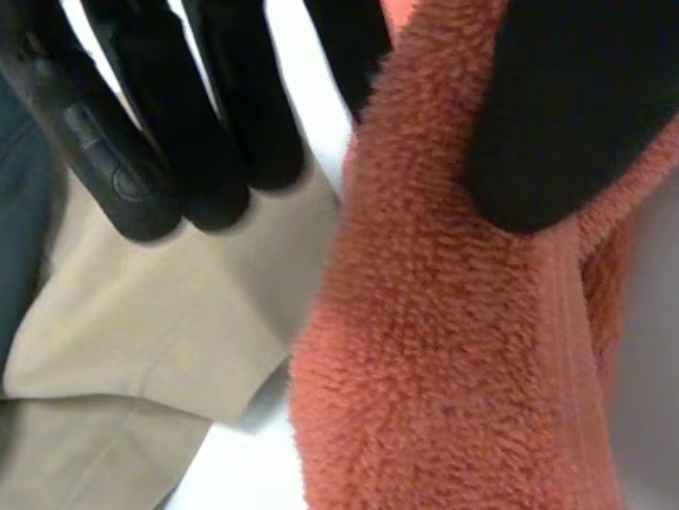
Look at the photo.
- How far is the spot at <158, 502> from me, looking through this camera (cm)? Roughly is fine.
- 21 centimeters.
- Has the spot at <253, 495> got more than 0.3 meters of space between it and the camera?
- no
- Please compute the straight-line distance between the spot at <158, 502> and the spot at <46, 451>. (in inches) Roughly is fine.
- Roughly 2 inches in a straight line.
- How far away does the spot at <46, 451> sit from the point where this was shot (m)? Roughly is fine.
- Estimated at 0.24 meters.
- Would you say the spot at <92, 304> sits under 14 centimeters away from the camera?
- no
